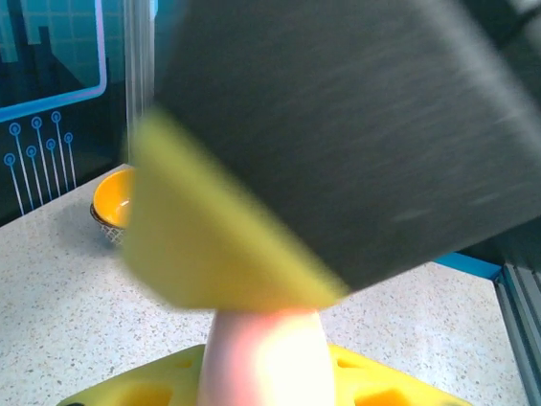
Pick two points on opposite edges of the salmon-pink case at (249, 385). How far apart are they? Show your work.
True span ≈ 2.1 cm
Opposite edges: (198, 385), (334, 385)
Span in the image = 334 - 198 = 136 px
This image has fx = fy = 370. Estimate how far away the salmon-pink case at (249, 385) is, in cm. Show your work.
Depth = focal length * true span / span in the image = 370 * 2.1 / 136 = 5.7 cm
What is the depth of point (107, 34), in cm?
61.8
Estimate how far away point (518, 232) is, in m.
0.613
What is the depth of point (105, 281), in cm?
47.0
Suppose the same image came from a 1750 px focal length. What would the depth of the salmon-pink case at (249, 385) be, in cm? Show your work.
Depth = focal length * true span / span in the image = 1750 * 2.1 / 136 = 27.0 cm
